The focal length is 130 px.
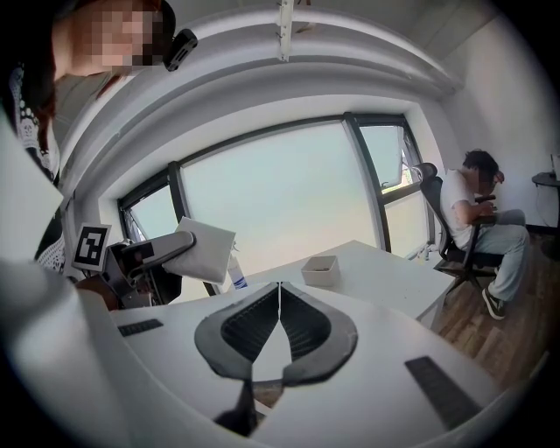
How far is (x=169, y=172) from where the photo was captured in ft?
3.024

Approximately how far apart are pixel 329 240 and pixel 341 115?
119.7 cm

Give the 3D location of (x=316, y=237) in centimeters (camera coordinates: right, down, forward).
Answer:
(29.9, 14.2, 109.9)

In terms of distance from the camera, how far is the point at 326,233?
1101 mm

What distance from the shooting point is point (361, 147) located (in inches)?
38.79

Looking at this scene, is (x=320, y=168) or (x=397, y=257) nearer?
(x=397, y=257)

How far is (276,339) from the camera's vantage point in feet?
0.924

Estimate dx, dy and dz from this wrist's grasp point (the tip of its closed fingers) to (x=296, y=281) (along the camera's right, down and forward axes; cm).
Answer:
(7.2, 20.8, 43.3)

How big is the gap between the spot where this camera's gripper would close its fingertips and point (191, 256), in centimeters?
13.6

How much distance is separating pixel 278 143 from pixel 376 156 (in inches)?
42.15

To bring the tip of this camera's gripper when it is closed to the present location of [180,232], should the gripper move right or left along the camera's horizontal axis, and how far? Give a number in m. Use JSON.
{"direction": "left", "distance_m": 0.136}

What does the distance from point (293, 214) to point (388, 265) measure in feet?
2.533

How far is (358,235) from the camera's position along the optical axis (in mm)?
1115

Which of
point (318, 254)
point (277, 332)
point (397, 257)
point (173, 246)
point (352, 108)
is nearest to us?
point (173, 246)

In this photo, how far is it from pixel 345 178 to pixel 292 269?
91.6 cm

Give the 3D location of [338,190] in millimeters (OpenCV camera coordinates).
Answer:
(498, -267, 1087)

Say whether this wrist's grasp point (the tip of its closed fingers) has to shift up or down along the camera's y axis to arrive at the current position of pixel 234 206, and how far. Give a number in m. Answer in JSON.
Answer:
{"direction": "up", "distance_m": 0.169}

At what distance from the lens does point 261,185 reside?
3.482 feet

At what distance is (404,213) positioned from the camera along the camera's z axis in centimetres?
112.1

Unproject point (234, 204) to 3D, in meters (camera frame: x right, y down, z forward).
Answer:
(-0.391, -0.138, 1.060)

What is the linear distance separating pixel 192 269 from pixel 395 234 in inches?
64.75

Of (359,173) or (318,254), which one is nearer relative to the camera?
(318,254)

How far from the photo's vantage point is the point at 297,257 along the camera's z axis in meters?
1.101

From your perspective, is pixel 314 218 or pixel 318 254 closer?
pixel 318 254

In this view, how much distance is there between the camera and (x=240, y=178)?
1.052 m

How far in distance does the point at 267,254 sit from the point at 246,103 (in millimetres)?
1130

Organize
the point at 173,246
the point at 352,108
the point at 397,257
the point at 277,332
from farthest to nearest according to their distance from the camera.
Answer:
the point at 352,108, the point at 397,257, the point at 277,332, the point at 173,246
